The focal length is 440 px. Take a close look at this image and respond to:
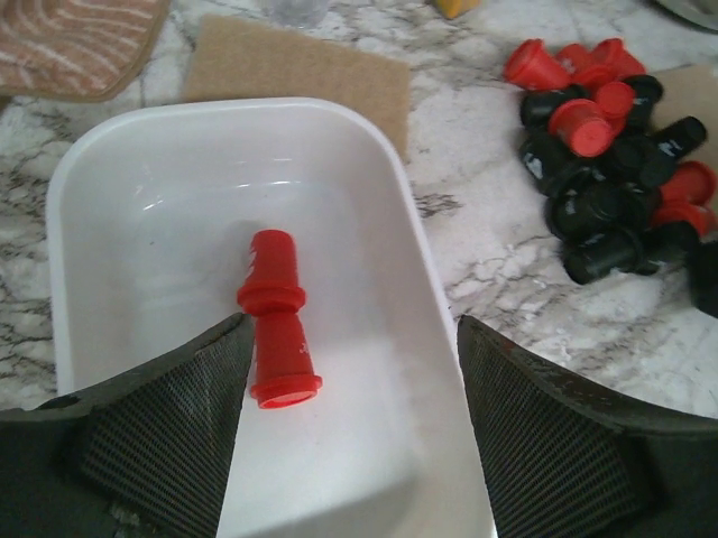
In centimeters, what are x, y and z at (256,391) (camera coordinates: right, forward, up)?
(-4.9, 21.1, -5.8)

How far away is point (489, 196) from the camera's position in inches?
12.34

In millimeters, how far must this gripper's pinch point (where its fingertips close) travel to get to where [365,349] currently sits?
110

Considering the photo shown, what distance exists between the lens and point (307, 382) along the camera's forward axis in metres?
0.210

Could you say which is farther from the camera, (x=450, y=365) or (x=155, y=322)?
(x=155, y=322)

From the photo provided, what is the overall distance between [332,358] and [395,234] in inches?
3.10

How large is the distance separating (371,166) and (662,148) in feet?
0.808

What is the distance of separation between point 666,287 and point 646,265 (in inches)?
1.50

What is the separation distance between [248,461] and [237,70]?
24.1cm

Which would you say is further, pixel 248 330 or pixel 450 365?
pixel 450 365

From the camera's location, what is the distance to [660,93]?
1.127ft

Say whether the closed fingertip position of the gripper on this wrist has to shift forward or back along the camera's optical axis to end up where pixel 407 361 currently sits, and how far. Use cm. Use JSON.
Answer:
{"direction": "forward", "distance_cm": 9.4}

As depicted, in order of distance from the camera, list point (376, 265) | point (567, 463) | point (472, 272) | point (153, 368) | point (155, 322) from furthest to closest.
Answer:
point (472, 272) → point (376, 265) → point (155, 322) → point (153, 368) → point (567, 463)

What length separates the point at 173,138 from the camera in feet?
0.725

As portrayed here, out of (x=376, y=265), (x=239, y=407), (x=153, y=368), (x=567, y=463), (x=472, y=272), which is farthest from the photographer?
(x=472, y=272)

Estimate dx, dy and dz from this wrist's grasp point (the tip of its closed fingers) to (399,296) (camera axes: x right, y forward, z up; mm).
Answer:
(29, 91, 4)

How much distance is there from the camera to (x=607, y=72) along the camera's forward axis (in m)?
0.334

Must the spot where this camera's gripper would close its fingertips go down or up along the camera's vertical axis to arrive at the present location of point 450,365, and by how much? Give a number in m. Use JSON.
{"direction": "down", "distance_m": 0.026}

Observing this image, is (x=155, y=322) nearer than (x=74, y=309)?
No

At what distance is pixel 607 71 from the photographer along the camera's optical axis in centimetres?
33.4

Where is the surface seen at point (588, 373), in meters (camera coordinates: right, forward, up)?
(0.151, 0.286, -0.068)

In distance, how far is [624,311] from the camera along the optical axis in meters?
0.308

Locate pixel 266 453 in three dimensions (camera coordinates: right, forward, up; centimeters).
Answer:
(-4.8, 22.7, -9.5)

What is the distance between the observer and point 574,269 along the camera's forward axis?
0.294 metres

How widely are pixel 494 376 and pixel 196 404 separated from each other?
71 millimetres

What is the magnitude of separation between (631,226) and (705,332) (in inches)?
4.06

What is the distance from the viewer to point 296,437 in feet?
0.764
